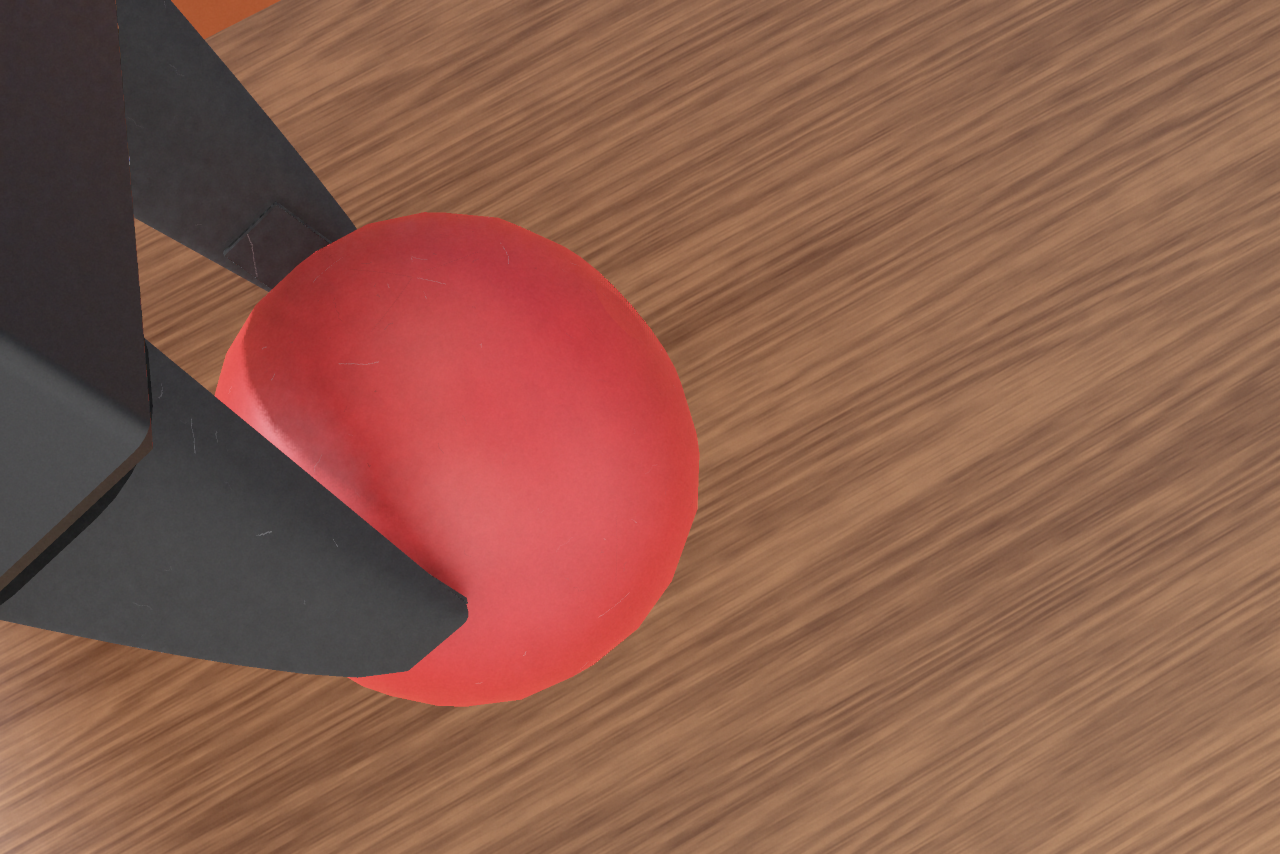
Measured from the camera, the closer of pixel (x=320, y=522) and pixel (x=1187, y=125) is pixel (x=320, y=522).
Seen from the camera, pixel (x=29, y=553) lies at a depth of 22.7cm.
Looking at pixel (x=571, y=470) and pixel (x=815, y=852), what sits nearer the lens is pixel (x=571, y=470).
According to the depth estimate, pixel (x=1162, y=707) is 117.0cm from the camera.
